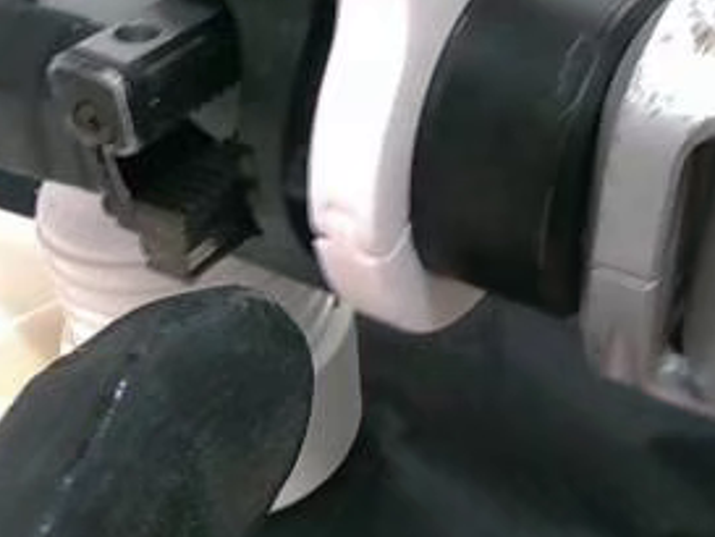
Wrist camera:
| deeper of the surface at <197, 323> and the surface at <525, 56> | surface at <525, 56> |
| the surface at <189, 1> camera distance (centimetres) | 13.2 |
| direct distance the surface at <174, 525>–the surface at <590, 174> (centimetres) | 6.5 |
| the surface at <546, 168> → the surface at <197, 323> length (centimetres) | 4.8 |
| range to the surface at <174, 525> (centimetres) | 7.3 |
| viewer distance to the surface at <546, 168> (centimetres) | 11.8 |
| 3D distance between the surface at <189, 1> and the surface at <525, 56> (centimetres) | 4.2 |
